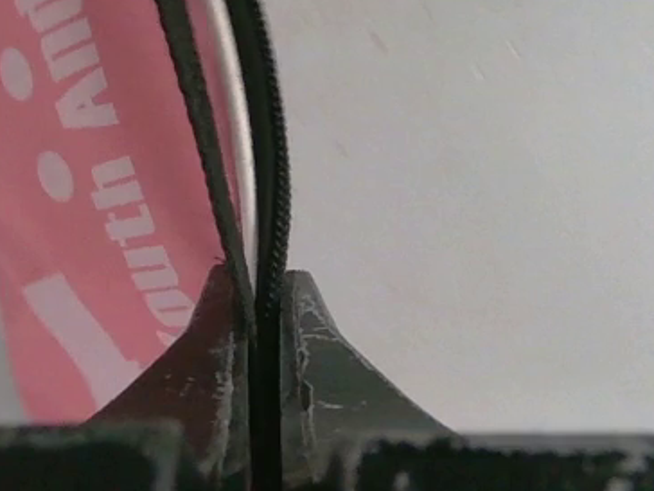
Find the difference in distance from the camera, the spot at (406,259) versus the spot at (335,409).
A. 4.1 centimetres B. 18.1 centimetres C. 11.0 centimetres D. 6.7 centimetres

B

Which is nearest the camera out of the spot at (547,374) and the spot at (85,62)?
A. the spot at (547,374) B. the spot at (85,62)

B

What's the distance between the spot at (85,62) and the spot at (335,409)?
A. 4.2 centimetres B. 11.1 centimetres C. 17.9 centimetres D. 6.9 centimetres

B

Is the spot at (588,76) or is the spot at (248,315) the farther one from the camera?
A. the spot at (248,315) B. the spot at (588,76)

B

Give me the depth of the spot at (247,162).
A. 5.5 centimetres B. 12.2 centimetres C. 2.5 centimetres D. 1.1 centimetres

B

Could you tell me how far apart the spot at (547,374) and the spot at (406,259) really are?
A. 6.5 centimetres B. 3.6 centimetres

A

If I drew a straight line from the spot at (588,76) to the spot at (247,162), how long would it be?
A. 102.9 centimetres B. 16.7 centimetres C. 56.1 centimetres D. 30.6 centimetres

B

